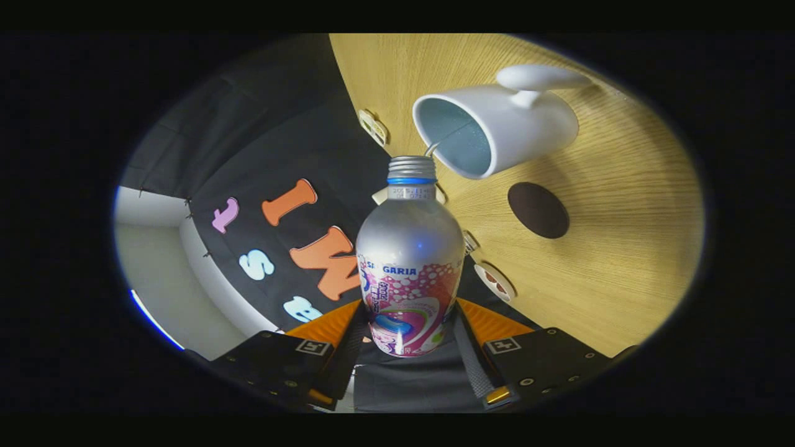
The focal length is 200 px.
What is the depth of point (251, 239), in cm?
65.8
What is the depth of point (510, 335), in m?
0.079
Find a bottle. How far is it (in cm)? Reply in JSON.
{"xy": [410, 272], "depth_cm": 9.4}
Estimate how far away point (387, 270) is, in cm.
9.6
